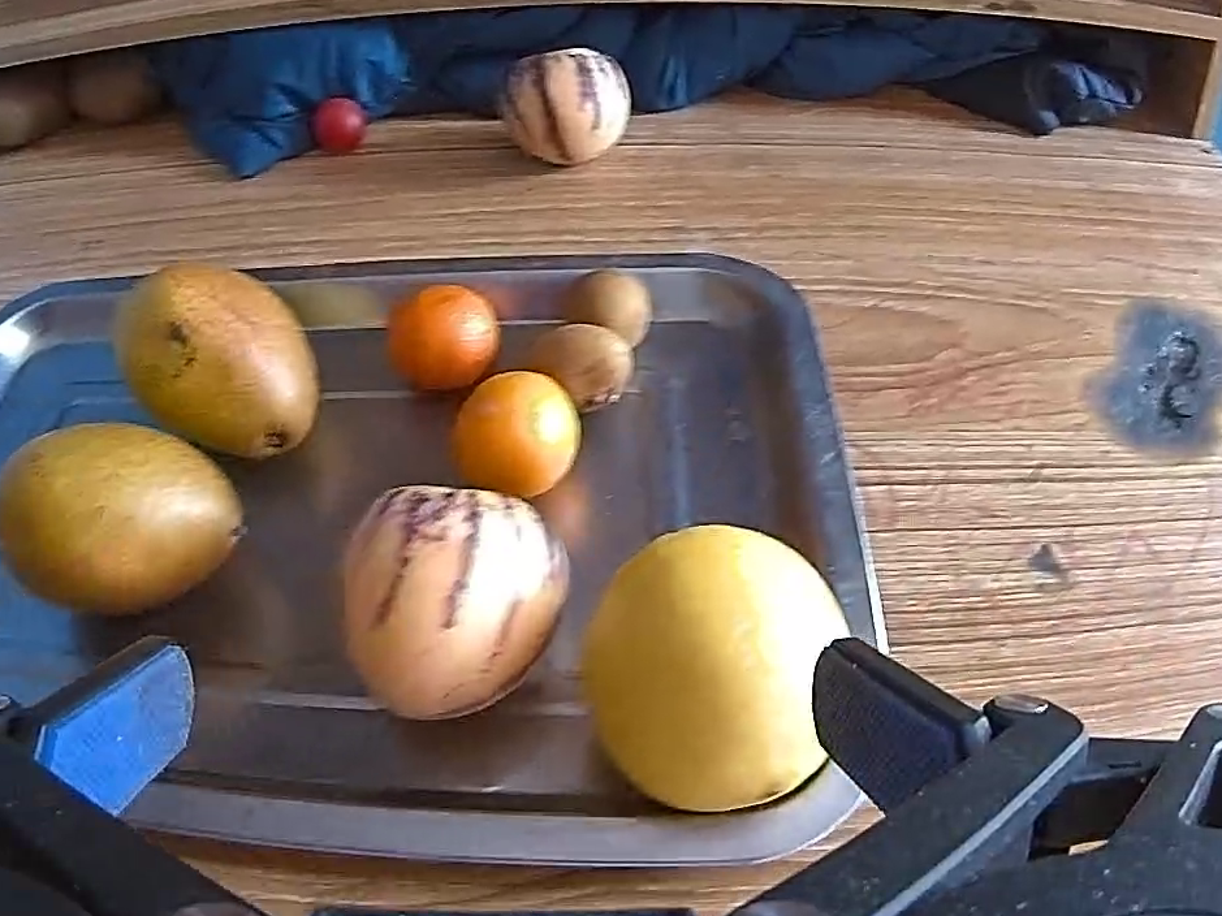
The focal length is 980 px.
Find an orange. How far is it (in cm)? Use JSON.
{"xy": [515, 428], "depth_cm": 25.3}
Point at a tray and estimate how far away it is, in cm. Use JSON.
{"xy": [725, 423], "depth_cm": 28.2}
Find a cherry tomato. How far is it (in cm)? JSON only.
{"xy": [335, 124], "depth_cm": 41.4}
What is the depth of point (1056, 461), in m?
0.255
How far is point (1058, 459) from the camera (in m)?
0.255
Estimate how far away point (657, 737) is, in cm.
18.2
